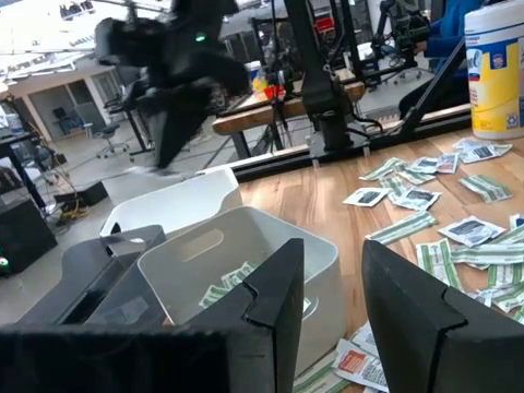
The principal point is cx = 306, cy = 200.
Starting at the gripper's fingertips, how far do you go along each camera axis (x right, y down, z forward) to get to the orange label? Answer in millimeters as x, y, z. (28, 112, 179)
